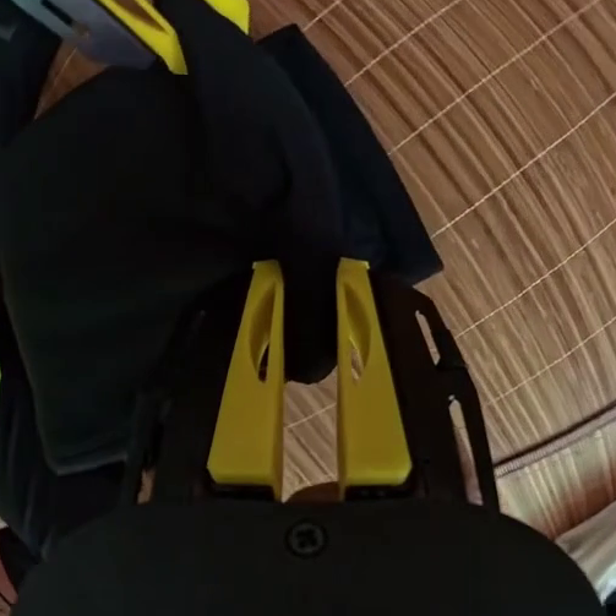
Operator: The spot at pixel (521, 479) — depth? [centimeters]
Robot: about 24.8 cm
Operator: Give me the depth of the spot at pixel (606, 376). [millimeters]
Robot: about 206 mm
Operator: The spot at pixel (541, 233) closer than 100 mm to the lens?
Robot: no
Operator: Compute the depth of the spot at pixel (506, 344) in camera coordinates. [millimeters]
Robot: about 224 mm
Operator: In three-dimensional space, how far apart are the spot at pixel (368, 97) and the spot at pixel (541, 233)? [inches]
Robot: about 5.9 in
